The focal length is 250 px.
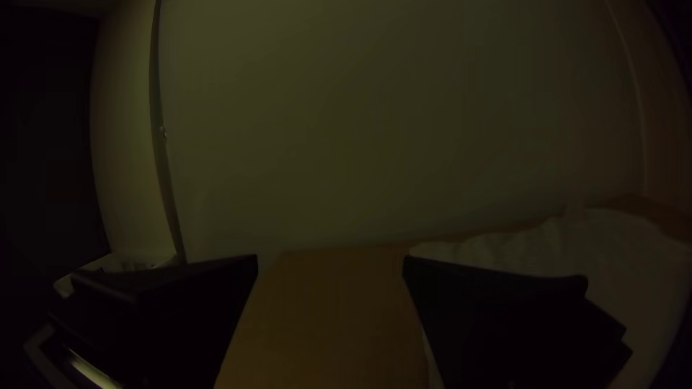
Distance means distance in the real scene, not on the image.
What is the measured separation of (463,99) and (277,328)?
1.912 ft

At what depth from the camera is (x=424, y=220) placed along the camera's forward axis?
56.4 cm

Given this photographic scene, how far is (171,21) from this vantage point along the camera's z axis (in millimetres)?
514

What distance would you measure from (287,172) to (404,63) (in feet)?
1.23

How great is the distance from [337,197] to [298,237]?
0.472 feet

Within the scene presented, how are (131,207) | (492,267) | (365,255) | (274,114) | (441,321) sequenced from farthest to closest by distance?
(131,207)
(274,114)
(365,255)
(492,267)
(441,321)

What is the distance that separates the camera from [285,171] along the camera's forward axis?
58.5 centimetres

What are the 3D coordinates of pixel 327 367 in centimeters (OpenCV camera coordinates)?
(-0.3, 17.4, 21.1)

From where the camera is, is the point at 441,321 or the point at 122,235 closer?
the point at 441,321

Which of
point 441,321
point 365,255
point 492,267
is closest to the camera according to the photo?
point 441,321

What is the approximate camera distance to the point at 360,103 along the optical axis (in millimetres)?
523

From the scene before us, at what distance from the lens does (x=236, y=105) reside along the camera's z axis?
561mm

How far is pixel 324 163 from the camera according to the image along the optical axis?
567 millimetres

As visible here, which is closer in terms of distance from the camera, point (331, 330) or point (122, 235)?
point (331, 330)

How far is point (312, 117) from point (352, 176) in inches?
6.40

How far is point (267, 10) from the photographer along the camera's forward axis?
0.49m

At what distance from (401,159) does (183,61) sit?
2.165ft

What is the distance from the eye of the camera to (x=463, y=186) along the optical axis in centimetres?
53.3

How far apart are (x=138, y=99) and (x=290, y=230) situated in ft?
2.20

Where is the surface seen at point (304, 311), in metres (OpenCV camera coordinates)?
(-0.036, 0.159, 0.320)

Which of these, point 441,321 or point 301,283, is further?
point 301,283

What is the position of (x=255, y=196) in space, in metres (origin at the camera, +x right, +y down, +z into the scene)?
(-0.189, -0.003, 0.612)

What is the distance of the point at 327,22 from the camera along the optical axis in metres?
0.48
